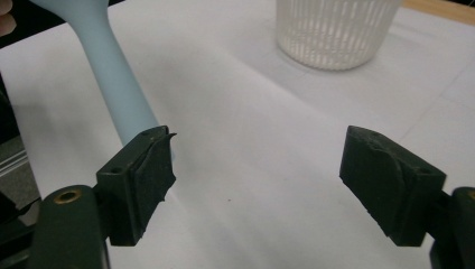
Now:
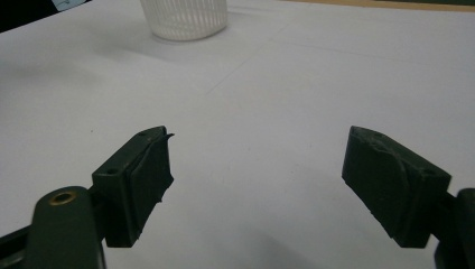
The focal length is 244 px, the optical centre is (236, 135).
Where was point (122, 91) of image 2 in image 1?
[253, 139]
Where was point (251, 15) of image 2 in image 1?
[402, 38]
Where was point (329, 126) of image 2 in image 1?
out of view
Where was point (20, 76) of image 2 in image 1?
[136, 81]
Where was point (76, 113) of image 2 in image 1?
[204, 161]
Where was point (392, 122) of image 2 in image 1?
out of view
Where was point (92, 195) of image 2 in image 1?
on the gripper
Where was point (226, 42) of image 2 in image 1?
[376, 83]
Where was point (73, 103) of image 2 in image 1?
[197, 142]
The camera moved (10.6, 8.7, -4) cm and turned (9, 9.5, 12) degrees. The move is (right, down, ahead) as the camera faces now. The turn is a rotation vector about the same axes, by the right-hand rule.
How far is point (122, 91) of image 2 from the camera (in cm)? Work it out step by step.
In image 1: (253, 139)
Lens distortion: small
With the camera's turn undone = (253, 139) rotated by (-9, -9.5, -12) degrees = (217, 178)
Shift in x = 217 - 122 = 95 px
Pixels from centre = 217 - 236 = -19 px
Depth = (focal length · move right - pixels from centre · move ahead) / shift = (244 · 10.6 - (-19) · (-4)) / 95 = (2586.4 - 76) / 95 = 2510.4 / 95 = 26.4 cm
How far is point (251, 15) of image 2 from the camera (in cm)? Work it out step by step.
In image 1: (402, 38)
Lens distortion: small
With the camera's turn undone = (402, 38) rotated by (-9, -9.5, -12) degrees = (326, 62)
Shift in x = 326 - 251 = 75 px
Pixels from centre = 326 - 236 = 90 px
Depth = (focal length · move right - pixels from centre · move ahead) / shift = (244 · 10.6 - 90 · (-4)) / 75 = (2586.4 - (-360)) / 75 = 2946.4 / 75 = 39.3 cm
